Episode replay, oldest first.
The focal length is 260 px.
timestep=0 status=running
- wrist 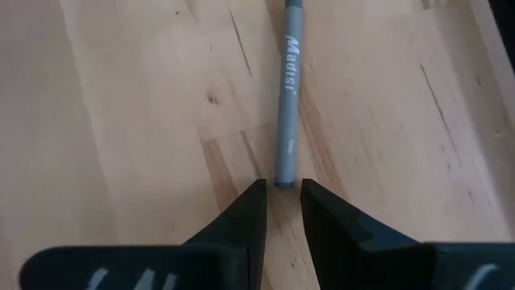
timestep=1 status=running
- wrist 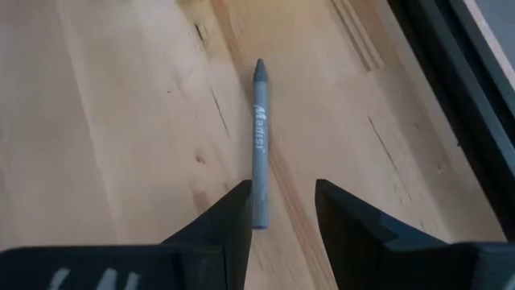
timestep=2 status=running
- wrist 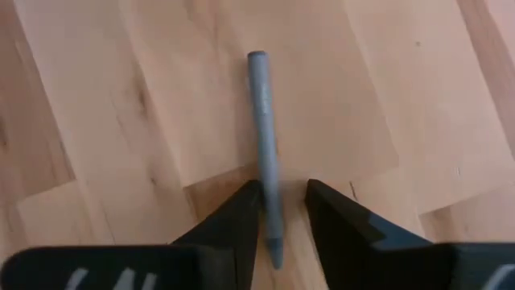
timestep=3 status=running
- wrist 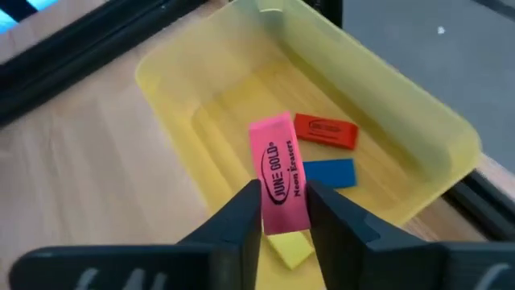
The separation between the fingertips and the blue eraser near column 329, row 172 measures 9 centimetres.
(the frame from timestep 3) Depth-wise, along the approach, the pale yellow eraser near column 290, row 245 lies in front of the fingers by 5 centimetres.
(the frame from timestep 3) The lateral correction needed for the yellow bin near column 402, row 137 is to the right.
